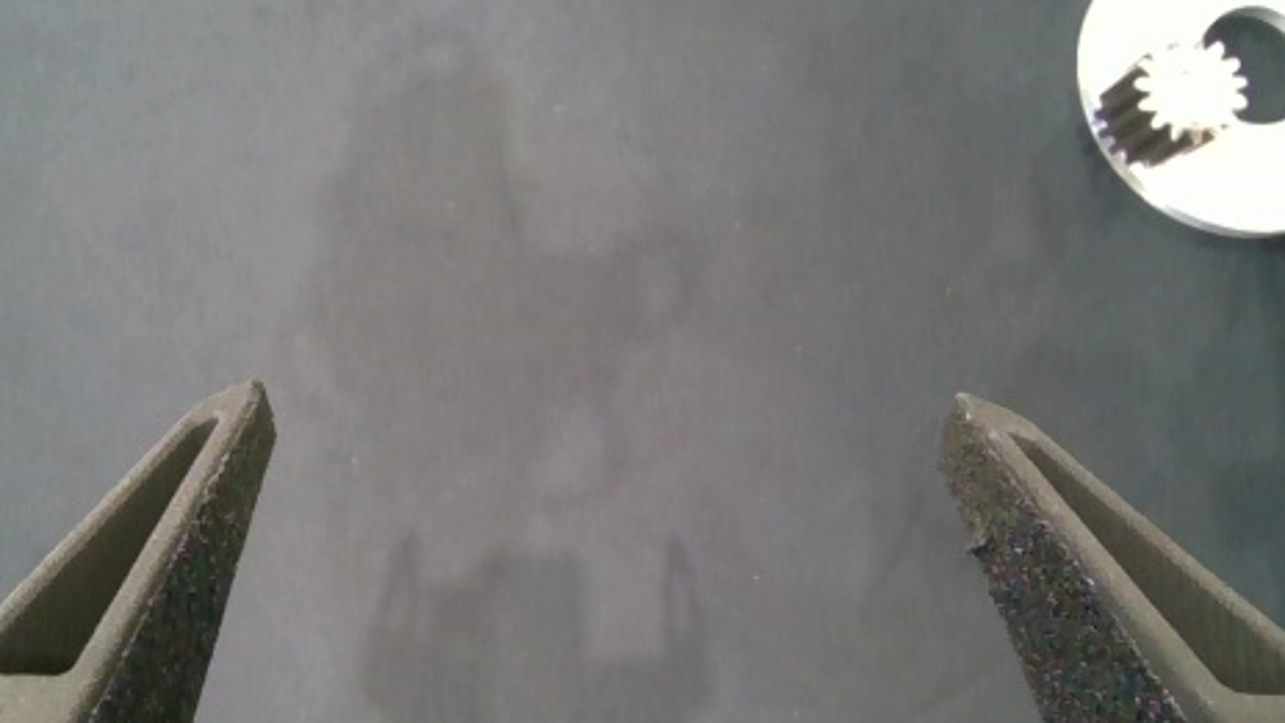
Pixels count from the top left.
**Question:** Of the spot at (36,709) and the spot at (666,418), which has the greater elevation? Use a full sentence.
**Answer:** Of the spot at (36,709) and the spot at (666,418), the spot at (36,709) is higher.

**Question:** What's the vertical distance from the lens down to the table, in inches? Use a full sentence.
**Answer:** The camera is 13.9 in above the table.

